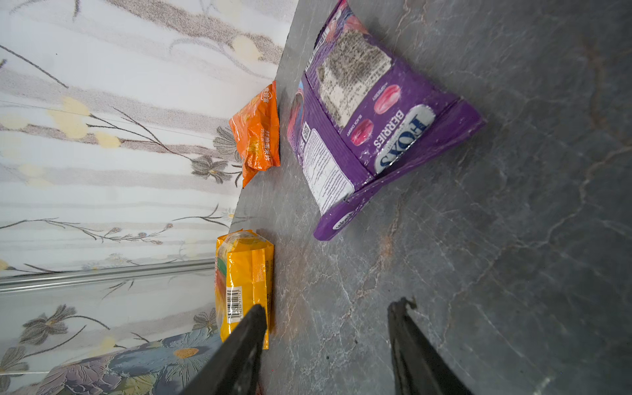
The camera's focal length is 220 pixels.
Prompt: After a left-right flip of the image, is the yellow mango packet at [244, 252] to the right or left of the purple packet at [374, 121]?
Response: Right.

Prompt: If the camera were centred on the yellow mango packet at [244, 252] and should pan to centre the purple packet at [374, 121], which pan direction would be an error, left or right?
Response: Left.

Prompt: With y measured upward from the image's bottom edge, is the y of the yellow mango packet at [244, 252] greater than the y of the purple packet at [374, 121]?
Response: No.

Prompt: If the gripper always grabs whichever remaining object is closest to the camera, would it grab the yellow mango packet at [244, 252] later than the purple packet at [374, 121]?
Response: Yes.

